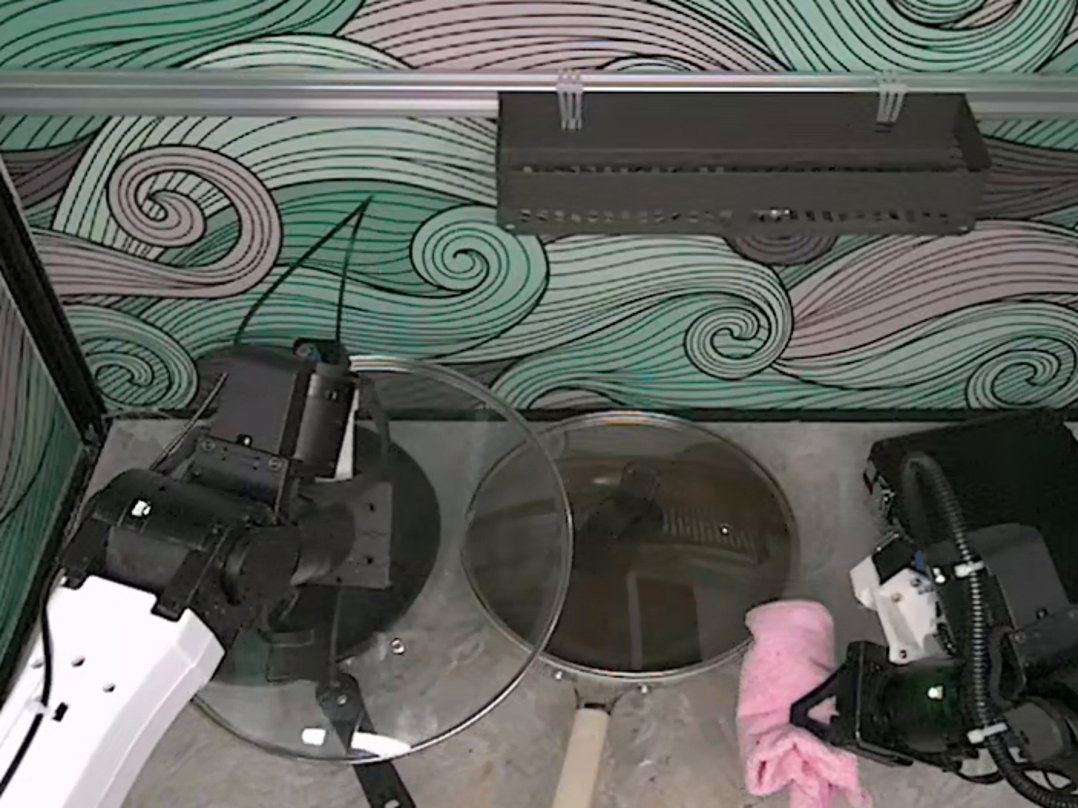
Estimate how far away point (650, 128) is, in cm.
96.5
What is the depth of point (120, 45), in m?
0.963
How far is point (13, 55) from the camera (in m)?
0.966
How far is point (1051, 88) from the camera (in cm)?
96.9
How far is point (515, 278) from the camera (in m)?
1.149
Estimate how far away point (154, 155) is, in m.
1.039
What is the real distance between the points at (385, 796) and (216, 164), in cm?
61.2
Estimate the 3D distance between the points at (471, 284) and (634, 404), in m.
0.236
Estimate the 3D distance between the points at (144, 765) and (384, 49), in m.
0.701
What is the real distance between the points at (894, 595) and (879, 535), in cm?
38.3
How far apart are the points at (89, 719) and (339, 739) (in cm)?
44.0
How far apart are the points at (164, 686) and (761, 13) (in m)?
0.752
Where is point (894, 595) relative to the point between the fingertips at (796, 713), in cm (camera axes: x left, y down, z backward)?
-5.6, -8.8, 4.7
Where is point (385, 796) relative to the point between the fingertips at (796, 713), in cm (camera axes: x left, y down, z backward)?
29.8, 6.7, -3.2
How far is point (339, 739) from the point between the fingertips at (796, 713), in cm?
35.5
